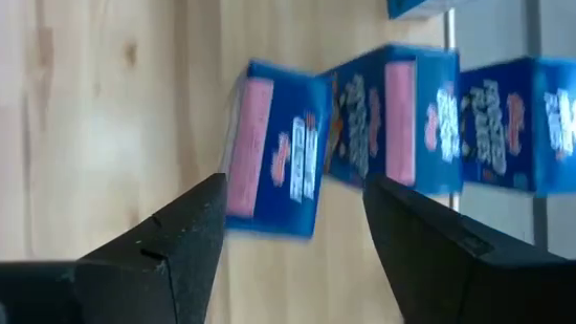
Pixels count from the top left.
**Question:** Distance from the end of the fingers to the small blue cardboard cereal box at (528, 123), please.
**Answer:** 142 millimetres.

